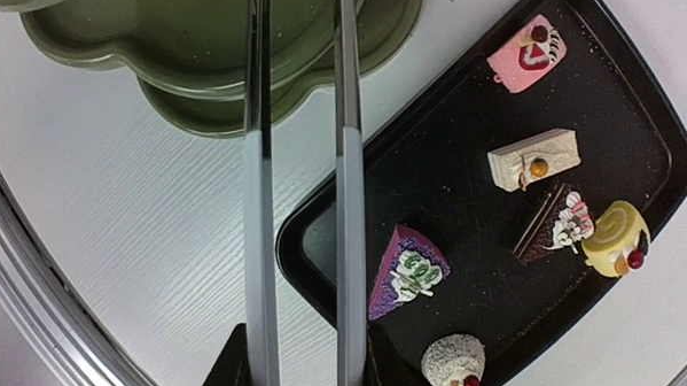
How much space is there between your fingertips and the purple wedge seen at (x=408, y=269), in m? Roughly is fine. 0.19 metres.
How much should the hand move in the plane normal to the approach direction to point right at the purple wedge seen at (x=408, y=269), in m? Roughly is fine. 0.07 metres to the right, 0.11 metres down.
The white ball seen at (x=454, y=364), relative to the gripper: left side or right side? Right.
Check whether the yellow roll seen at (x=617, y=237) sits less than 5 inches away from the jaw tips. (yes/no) No.
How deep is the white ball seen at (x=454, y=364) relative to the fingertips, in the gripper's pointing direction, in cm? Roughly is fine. 10 centimetres.
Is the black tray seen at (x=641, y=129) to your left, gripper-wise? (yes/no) No.
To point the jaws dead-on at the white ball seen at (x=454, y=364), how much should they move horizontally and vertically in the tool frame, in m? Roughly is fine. 0.12 metres to the right, 0.19 metres down.
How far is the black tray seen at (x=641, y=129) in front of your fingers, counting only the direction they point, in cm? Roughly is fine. 18 centimetres.
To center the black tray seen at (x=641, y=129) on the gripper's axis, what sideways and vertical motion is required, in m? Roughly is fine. 0.30 metres to the right, 0.02 metres down.
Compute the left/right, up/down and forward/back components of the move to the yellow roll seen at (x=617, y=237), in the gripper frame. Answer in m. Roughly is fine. 0.24 metres to the right, 0.09 metres down, 0.12 metres forward.
